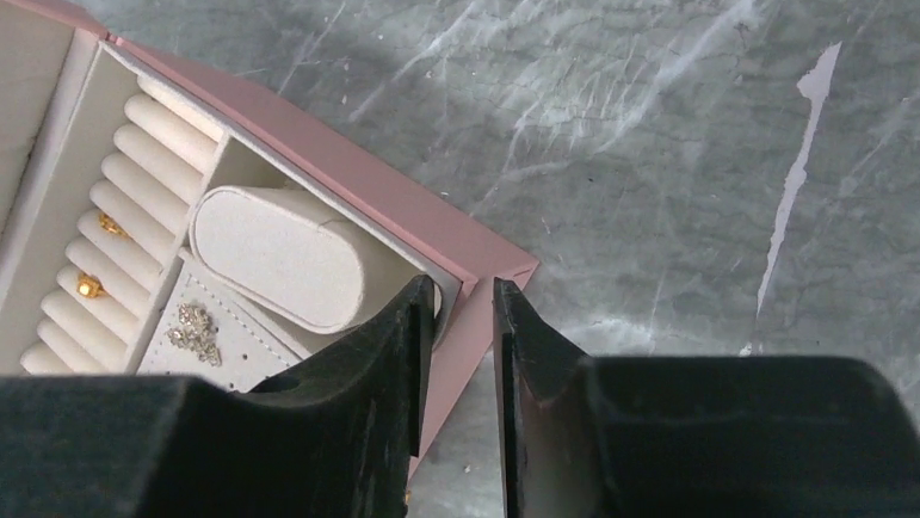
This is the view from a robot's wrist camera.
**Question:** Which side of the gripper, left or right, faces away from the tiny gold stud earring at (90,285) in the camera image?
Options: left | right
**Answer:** right

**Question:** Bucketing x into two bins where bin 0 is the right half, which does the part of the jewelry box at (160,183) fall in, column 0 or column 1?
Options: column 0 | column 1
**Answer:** column 1

